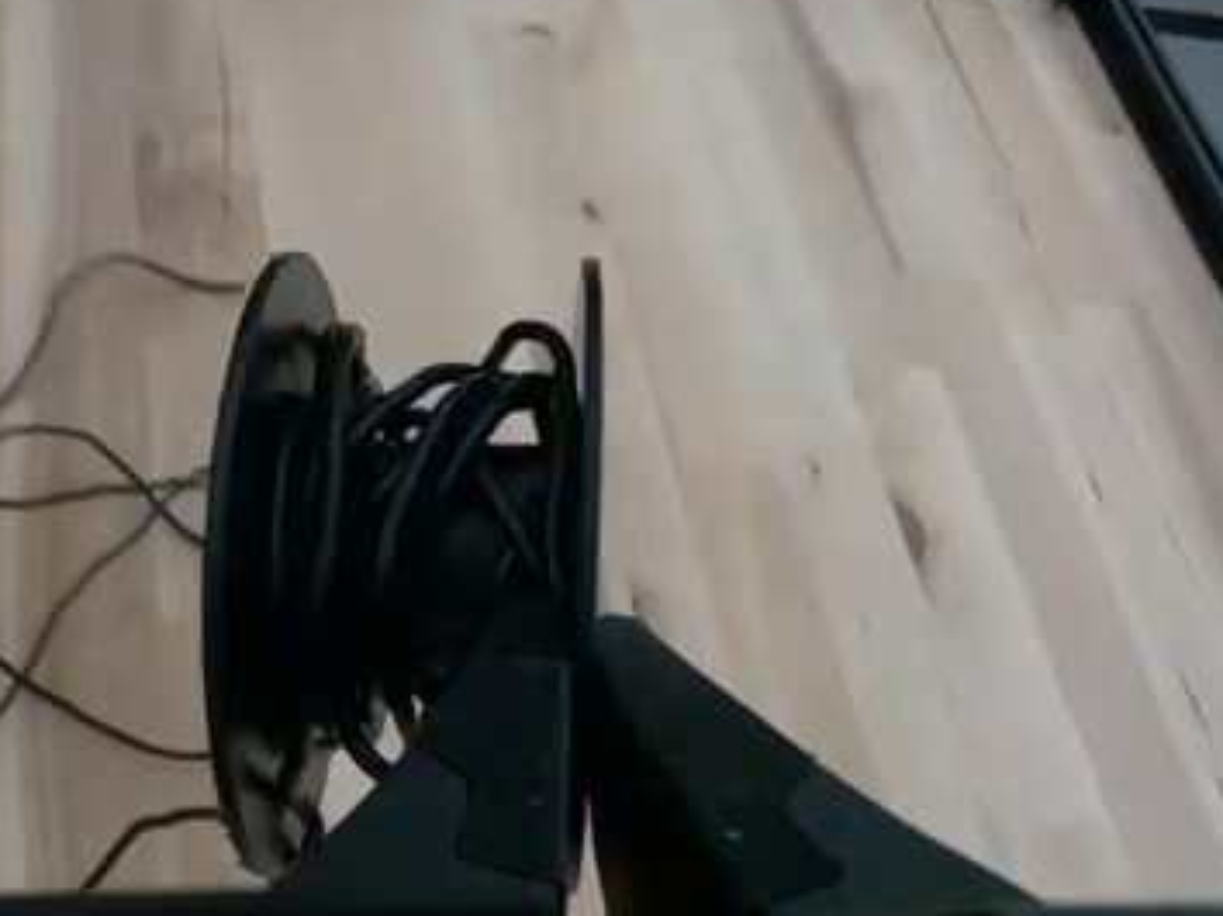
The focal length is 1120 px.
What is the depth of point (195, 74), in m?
0.418
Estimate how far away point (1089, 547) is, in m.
0.431
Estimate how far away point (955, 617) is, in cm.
39.9
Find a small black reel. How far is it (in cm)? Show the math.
Location: (392, 523)
Endpoints: (205, 562), (595, 574)
Apparent size = √((595 - 205)² + (574 - 562)²) = 390 px
Real size ≈ 3.9 cm
Distance = focal length × real size / apparent size = 1120 × 3.9 / 390 = 11.2 cm
